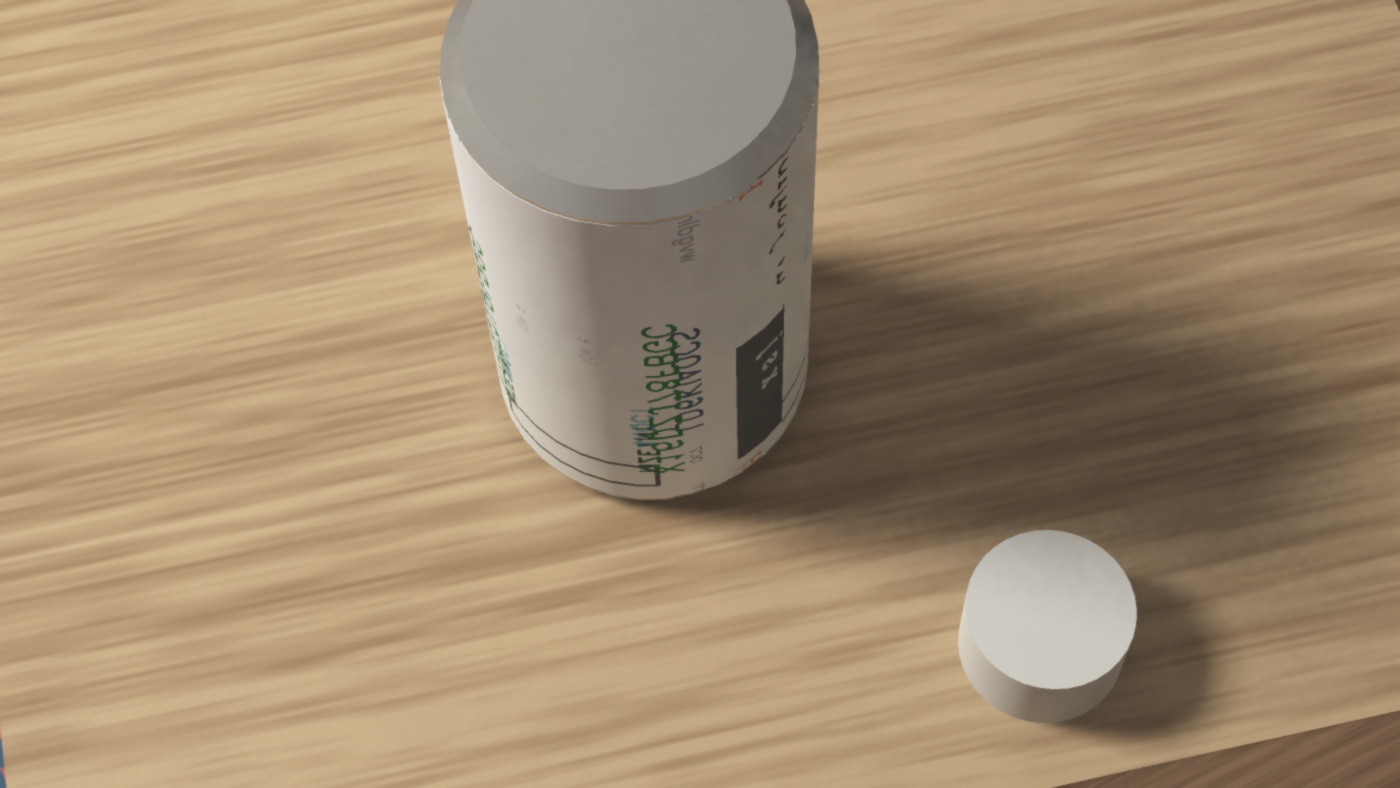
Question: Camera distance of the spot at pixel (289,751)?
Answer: approximately 50.5 centimeters

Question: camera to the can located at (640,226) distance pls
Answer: approximately 42.3 centimeters

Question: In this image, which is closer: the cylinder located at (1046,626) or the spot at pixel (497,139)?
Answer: the spot at pixel (497,139)

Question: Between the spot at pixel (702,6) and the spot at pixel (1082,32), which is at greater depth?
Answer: the spot at pixel (1082,32)

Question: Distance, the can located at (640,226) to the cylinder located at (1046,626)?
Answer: approximately 12.8 centimeters

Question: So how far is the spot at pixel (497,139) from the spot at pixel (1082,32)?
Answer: approximately 20.0 centimeters

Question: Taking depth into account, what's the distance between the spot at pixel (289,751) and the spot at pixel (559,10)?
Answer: approximately 16.5 centimeters

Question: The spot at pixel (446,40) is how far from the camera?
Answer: approximately 43.8 centimeters

